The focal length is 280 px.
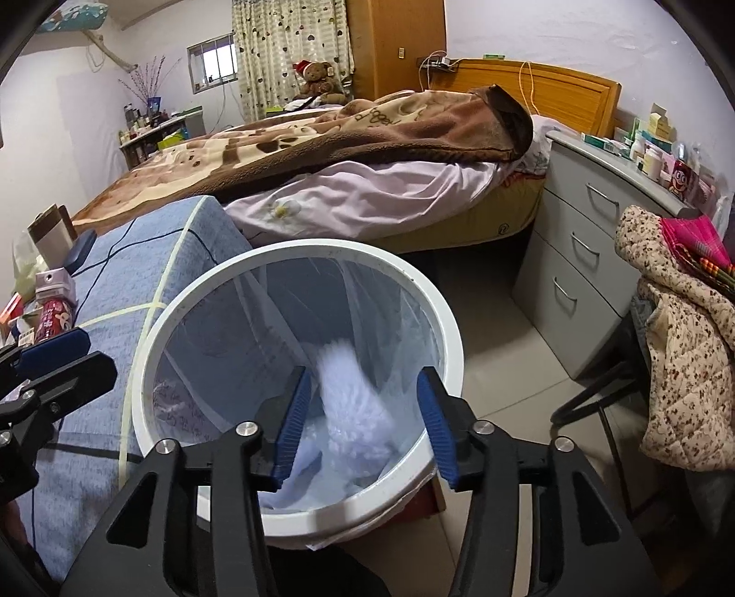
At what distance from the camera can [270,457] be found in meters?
0.066

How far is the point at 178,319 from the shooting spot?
211mm

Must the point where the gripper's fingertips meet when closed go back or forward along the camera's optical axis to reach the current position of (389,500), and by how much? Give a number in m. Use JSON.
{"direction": "back", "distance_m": 0.023}

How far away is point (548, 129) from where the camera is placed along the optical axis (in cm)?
59.9

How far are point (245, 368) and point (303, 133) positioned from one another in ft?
2.887

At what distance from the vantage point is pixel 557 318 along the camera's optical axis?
0.667 m

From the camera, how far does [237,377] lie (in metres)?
0.268

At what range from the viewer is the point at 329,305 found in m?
0.291

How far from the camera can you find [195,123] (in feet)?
5.947

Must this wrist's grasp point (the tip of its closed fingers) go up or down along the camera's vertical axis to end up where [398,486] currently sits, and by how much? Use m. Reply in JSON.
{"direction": "down", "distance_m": 0.048}

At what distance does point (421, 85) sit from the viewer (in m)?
1.437

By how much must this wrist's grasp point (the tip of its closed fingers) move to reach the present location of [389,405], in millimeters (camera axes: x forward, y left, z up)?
(124, -26, -58)

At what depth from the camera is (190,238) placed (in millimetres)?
327

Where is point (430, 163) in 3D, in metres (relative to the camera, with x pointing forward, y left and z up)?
(0.579, -0.160, 0.323)

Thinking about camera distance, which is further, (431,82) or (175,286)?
(431,82)

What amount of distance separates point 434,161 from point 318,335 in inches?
19.84

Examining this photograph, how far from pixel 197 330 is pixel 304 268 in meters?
0.120

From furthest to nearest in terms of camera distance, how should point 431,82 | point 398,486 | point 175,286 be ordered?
point 431,82 > point 175,286 > point 398,486

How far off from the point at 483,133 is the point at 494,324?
557mm

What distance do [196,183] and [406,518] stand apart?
85.3cm

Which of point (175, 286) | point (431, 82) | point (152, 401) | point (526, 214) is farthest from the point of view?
point (431, 82)

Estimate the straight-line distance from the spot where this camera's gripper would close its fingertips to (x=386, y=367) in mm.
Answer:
146

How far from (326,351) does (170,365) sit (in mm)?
175

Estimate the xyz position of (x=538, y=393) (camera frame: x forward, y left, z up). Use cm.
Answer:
(63.0, -48.3, -24.3)

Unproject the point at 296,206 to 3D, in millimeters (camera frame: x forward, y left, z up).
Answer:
(535, 127, 195)

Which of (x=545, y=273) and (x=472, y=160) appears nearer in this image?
(x=472, y=160)

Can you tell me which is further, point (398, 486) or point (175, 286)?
point (175, 286)
